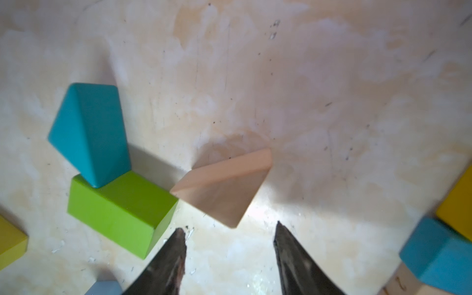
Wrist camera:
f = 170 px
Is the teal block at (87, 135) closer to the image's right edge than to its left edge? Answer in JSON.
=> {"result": "no"}
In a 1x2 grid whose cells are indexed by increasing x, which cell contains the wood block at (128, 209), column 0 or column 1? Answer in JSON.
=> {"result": "column 0"}
